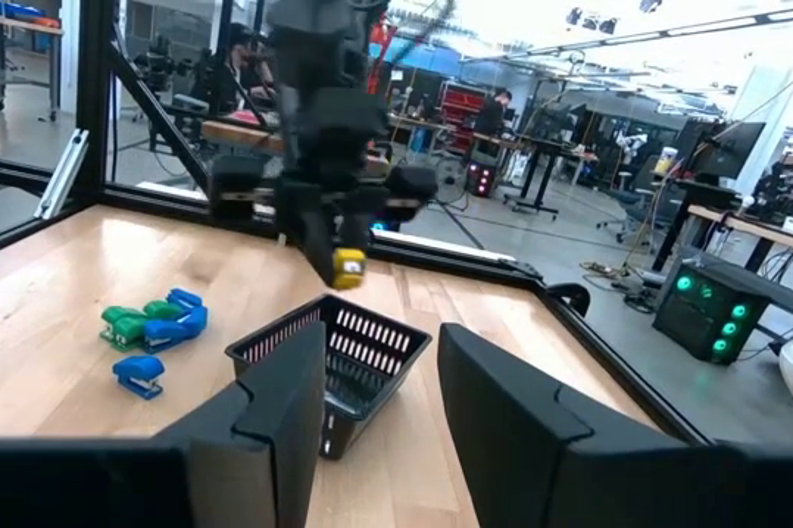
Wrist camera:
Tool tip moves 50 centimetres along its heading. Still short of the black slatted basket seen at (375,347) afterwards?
no
